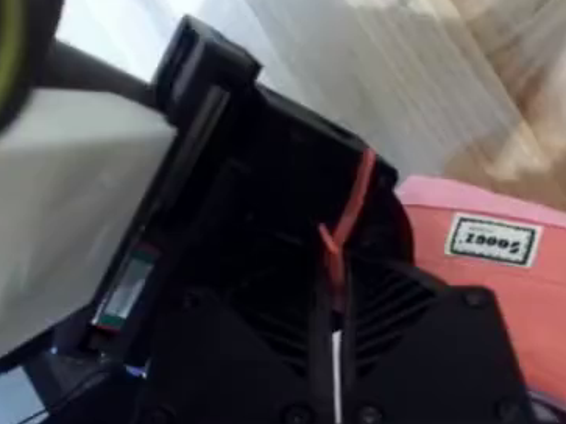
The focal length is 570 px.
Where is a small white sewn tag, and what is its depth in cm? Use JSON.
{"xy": [495, 239], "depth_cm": 23.4}
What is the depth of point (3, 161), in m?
0.09
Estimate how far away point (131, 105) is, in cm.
14.1
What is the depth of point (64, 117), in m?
0.10
